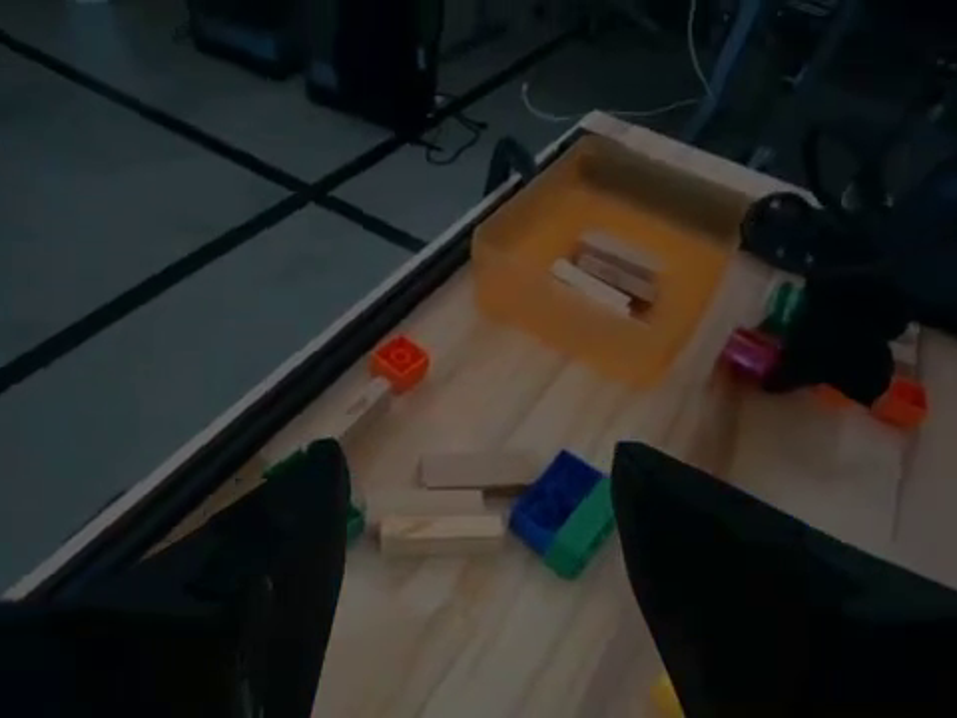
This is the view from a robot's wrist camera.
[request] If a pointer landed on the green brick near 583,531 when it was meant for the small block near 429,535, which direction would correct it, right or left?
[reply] left
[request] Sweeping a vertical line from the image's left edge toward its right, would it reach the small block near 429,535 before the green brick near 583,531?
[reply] yes
